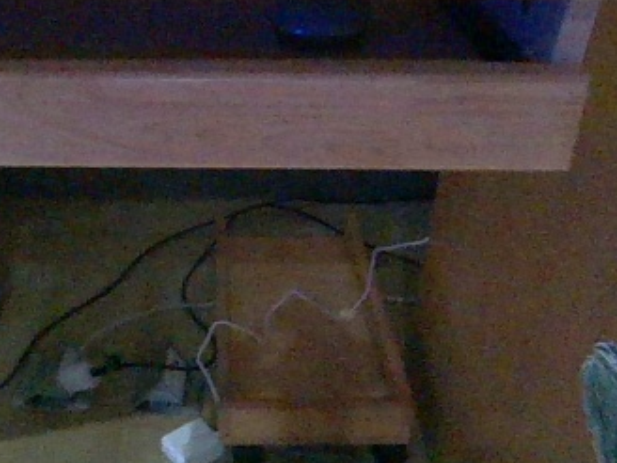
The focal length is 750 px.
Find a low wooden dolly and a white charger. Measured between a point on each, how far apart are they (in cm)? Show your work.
Low wooden dolly: pixel (305, 328), depth ≈ 102.3 cm
White charger: pixel (187, 448), depth ≈ 96.3 cm
Difference in the image plane ≈ 21.6 cm
Depth difference = 102.3 − 96.3 = 6.0 cm
Total distance = √(difference in the image plane² + depth difference²) = √(21.6² + 6.0²) = 22.4 cm
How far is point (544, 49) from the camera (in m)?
0.352
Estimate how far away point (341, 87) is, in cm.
33.0
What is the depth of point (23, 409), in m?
1.031
